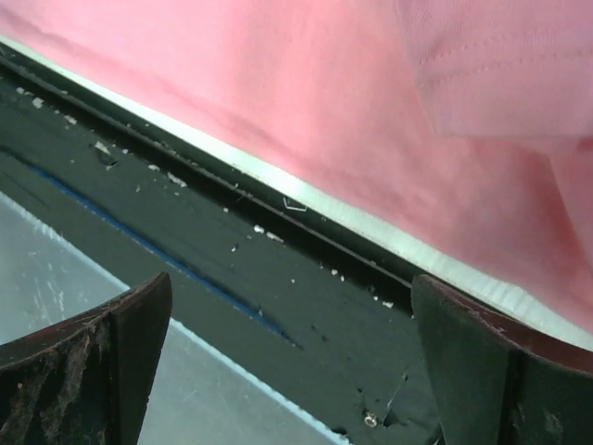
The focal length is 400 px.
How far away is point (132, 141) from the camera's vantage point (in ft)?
0.783

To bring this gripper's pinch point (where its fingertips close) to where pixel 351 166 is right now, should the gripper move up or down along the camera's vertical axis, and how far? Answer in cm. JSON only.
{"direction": "up", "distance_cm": 4.5}

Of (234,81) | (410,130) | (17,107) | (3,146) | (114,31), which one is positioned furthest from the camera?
(3,146)

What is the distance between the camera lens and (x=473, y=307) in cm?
10.6

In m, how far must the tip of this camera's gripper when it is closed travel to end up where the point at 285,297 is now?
0.077

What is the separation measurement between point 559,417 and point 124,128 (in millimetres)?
243

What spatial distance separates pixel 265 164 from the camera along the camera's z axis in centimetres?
19.0

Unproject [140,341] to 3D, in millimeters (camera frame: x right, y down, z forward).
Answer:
(-46, 35, 117)

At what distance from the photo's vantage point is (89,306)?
1.193 ft

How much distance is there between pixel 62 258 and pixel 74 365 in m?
0.310

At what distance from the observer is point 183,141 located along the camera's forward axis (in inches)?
8.48

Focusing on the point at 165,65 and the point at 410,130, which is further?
the point at 165,65

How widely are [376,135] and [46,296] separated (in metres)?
0.401

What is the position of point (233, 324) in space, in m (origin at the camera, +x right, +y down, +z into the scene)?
(-0.041, 0.066, 0.259)

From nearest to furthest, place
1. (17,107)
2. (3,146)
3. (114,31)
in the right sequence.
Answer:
(114,31) < (17,107) < (3,146)

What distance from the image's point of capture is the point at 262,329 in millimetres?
243

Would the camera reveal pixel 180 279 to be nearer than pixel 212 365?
Yes

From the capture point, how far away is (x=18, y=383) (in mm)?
66

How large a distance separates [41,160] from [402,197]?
0.274 meters

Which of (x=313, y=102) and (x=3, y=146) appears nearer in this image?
(x=313, y=102)

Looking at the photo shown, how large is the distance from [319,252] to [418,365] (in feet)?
0.241

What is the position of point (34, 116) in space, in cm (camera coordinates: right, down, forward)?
(-18.2, -7.4, 27.9)

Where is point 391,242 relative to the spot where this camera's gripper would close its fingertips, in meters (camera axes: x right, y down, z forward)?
(0.043, -0.013, 0.025)

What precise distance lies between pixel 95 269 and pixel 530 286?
30.7 centimetres

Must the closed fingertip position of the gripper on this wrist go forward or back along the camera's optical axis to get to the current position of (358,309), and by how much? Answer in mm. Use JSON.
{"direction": "forward", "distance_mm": 51}

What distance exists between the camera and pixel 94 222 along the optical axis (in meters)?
0.292

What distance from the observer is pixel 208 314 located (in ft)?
0.878
